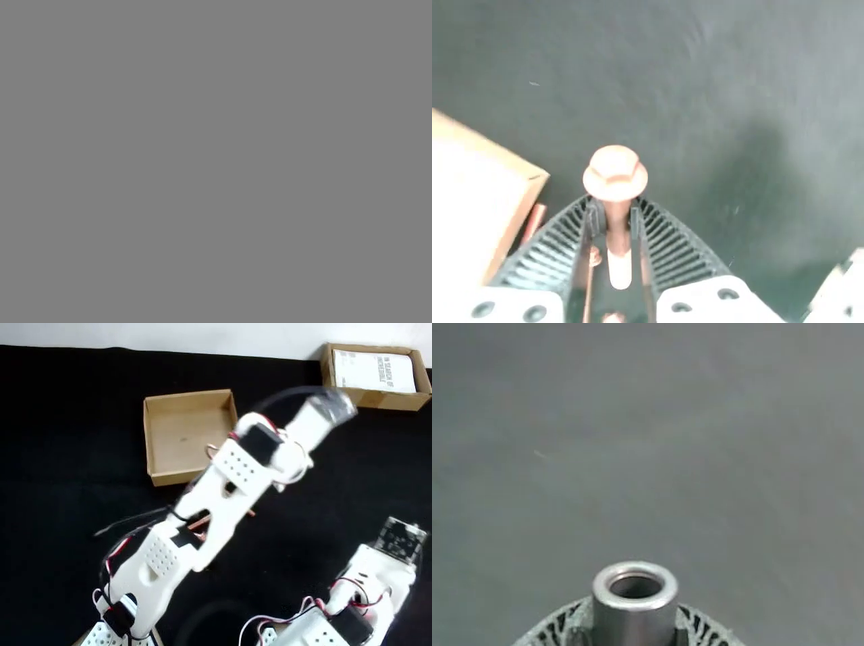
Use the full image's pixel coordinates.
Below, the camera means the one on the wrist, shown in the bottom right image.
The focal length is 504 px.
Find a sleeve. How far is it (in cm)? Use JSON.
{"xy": [633, 612], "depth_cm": 11.3}
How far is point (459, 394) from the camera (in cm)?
25.5
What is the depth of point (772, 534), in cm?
27.2
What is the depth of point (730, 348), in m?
0.344
